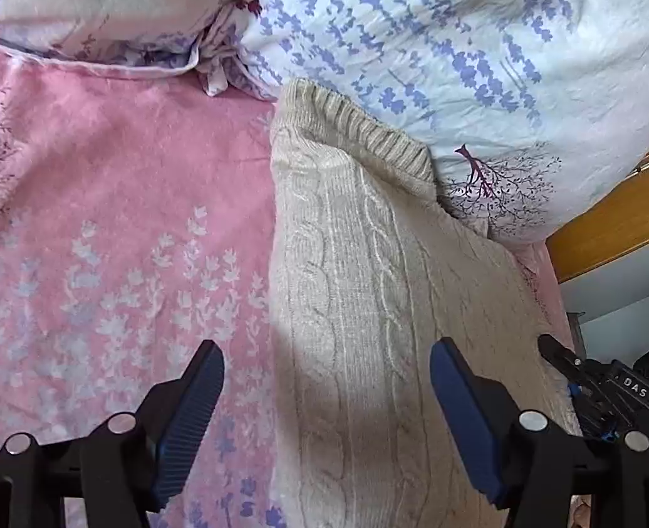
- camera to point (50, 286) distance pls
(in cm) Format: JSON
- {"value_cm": 10.6}
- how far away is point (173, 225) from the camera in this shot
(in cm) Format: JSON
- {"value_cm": 15.0}
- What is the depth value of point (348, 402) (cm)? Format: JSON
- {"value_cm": 12.2}
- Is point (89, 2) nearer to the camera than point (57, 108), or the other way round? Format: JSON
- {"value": "point (89, 2)"}
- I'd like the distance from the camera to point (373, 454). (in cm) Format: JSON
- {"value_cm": 11.6}
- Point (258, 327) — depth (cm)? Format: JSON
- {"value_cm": 15.9}
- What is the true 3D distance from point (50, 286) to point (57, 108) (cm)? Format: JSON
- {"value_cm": 8.2}
